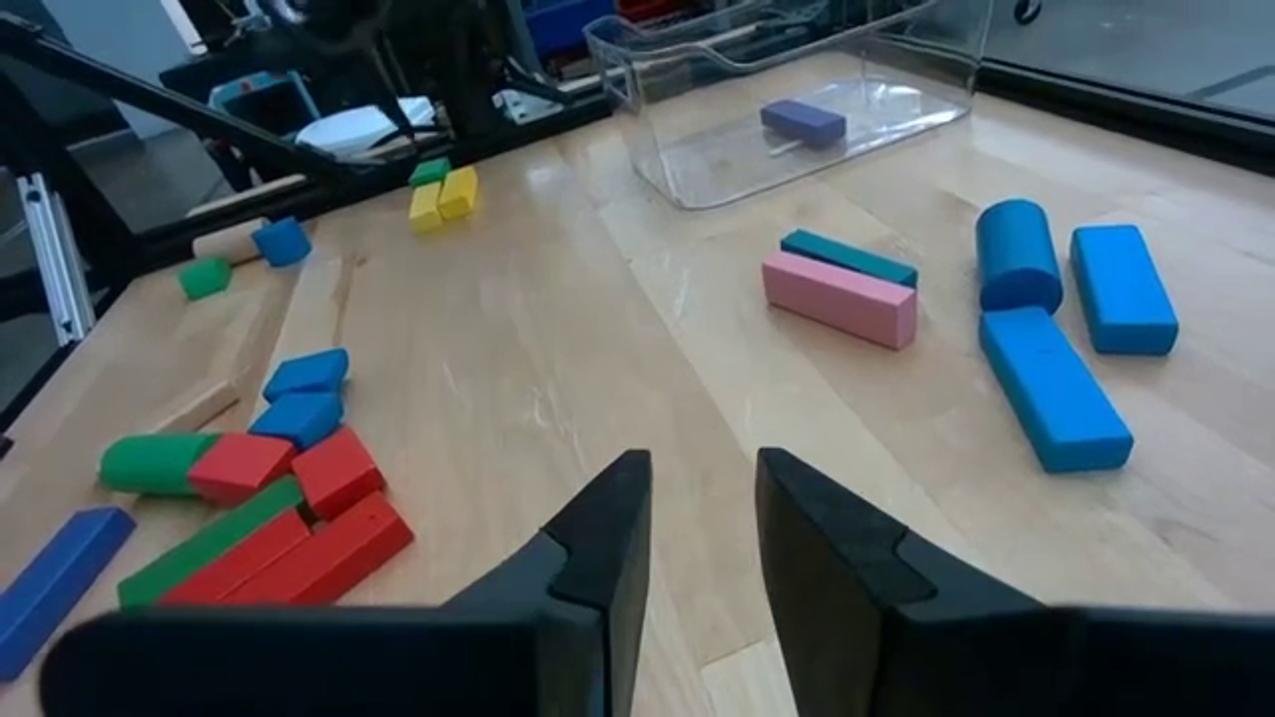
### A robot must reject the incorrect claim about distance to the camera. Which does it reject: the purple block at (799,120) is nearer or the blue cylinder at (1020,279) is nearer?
the purple block is nearer

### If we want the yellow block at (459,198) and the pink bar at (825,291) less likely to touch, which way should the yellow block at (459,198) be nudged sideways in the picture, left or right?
left

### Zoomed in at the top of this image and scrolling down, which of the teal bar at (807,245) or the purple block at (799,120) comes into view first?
the purple block

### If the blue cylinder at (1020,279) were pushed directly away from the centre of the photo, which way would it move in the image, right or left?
right

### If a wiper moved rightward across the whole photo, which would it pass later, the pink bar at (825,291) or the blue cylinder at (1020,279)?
the blue cylinder

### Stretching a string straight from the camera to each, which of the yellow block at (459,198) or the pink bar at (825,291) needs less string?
the pink bar

